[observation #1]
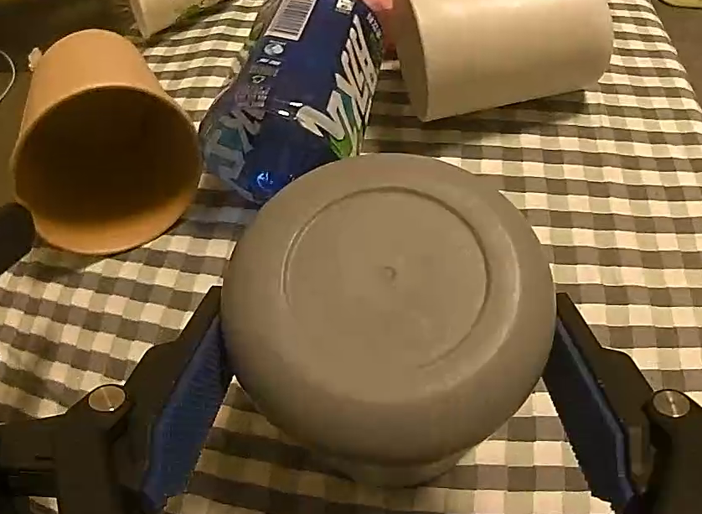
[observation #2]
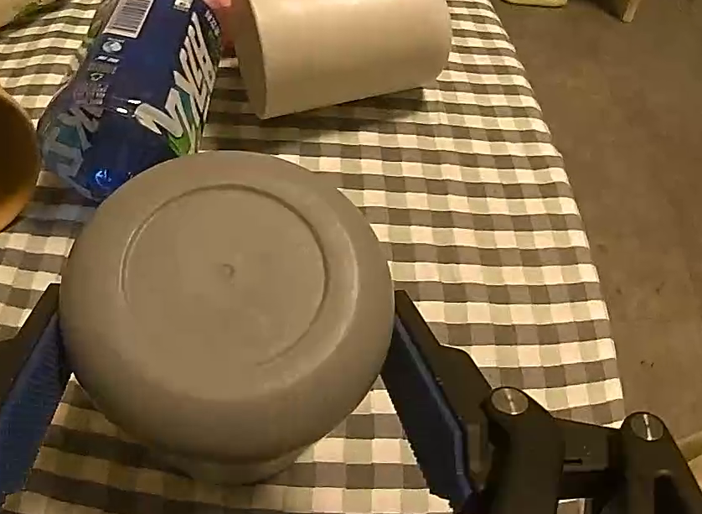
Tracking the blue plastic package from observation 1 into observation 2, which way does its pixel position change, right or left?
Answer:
left
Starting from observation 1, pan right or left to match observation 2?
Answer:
right
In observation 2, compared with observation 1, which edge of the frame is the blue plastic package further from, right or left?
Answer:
right
